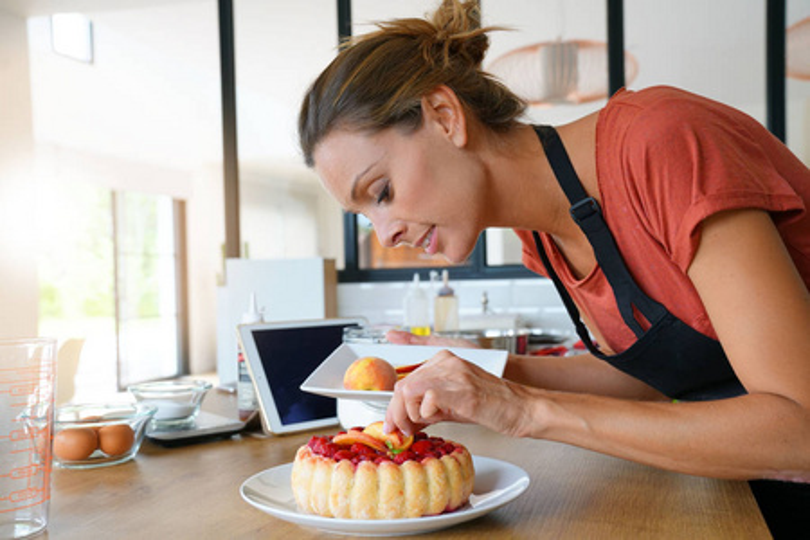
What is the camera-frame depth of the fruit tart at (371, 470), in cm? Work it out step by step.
Opposite edges: (291, 470), (475, 470)
Physical size across the line of sight ~ 21.7 cm
Size in the image = 475 - 291 = 184 px
Focal length ~ 770 px
Distance = focal length * physical size / size in the image = 770 * 21.7 / 184 = 90.8 cm
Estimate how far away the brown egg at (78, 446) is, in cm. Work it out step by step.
Opposite edges: (53, 445), (98, 445)
Physical size across the line of sight ~ 7.2 cm
Size in the image = 98 - 53 = 45 px
Distance = focal length * physical size / size in the image = 770 * 7.2 / 45 = 123.2 cm
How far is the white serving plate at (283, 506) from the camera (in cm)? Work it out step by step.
Opposite edges: (239, 494), (530, 483)
Physical size across the line of sight ~ 36.9 cm
Size in the image = sqrt((530 - 239)**2 + (494 - 483)**2) = 291 px
Distance = focal length * physical size / size in the image = 770 * 36.9 / 291 = 97.6 cm
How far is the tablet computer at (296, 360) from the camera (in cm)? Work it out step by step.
Opposite edges: (239, 325), (355, 325)
Physical size across the line of sight ~ 22.4 cm
Size in the image = 355 - 239 = 116 px
Distance = focal length * physical size / size in the image = 770 * 22.4 / 116 = 148.7 cm
